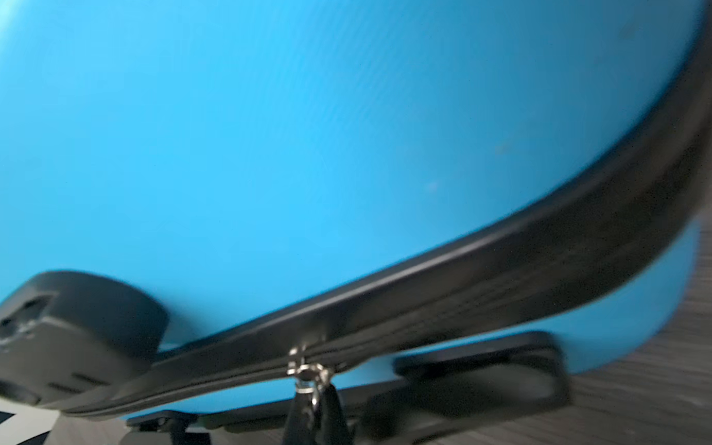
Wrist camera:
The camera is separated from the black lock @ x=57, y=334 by 6.2 cm.
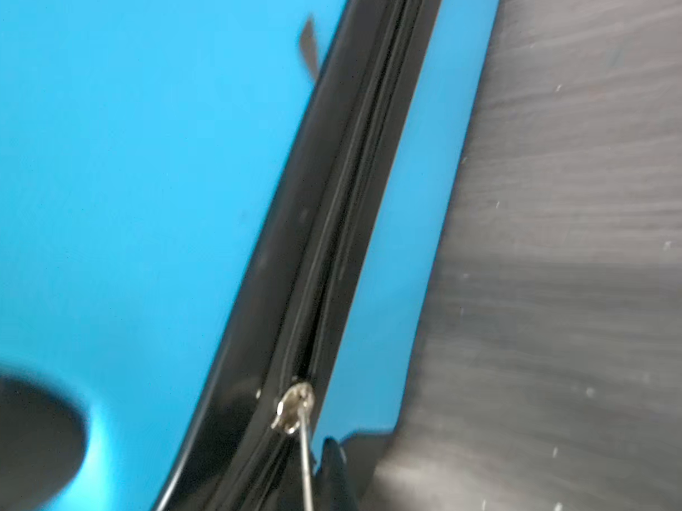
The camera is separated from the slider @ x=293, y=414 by 9.5 cm.
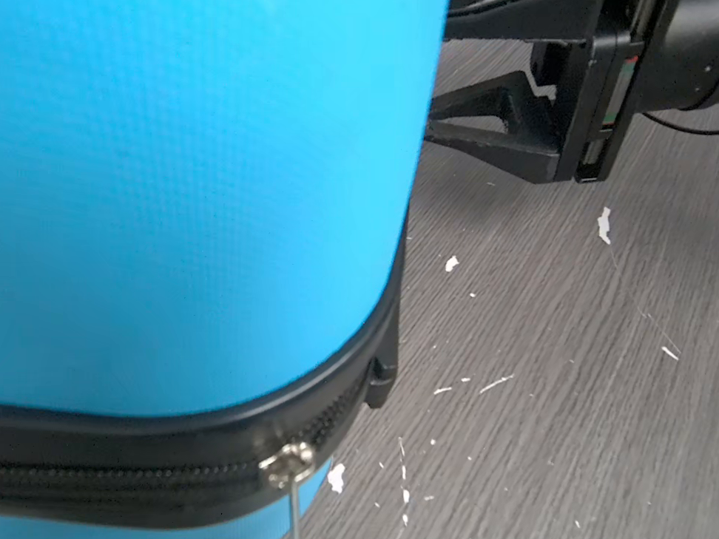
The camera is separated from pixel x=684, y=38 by 22.7 cm.
